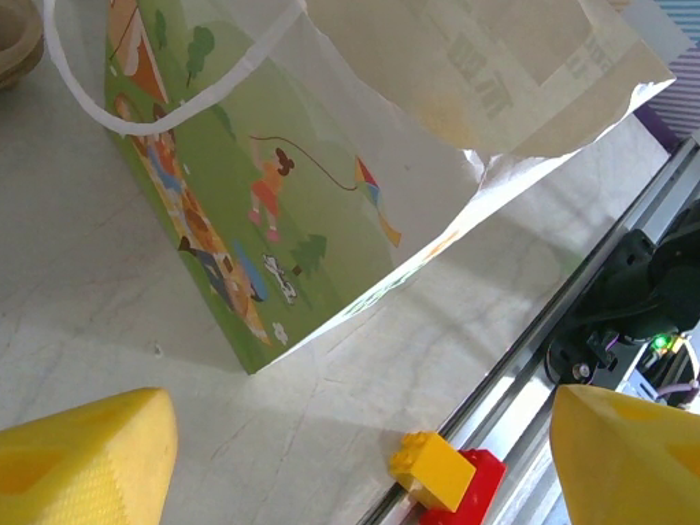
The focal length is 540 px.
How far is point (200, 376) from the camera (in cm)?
33.7
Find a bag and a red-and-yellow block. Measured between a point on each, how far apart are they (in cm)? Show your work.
Bag: at (300, 182), depth: about 21.0 cm
Red-and-yellow block: at (428, 465), depth: about 33.8 cm
Difference in the image plane: about 18.3 cm
Depth difference = 33.8 - 21.0 = 12.8 cm
Total distance = sqrt(difference in the image plane^2 + depth difference^2) = sqrt(18.3^2 + 12.8^2) = 22.3 cm
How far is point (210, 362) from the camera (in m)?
0.34
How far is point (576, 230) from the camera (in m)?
0.53
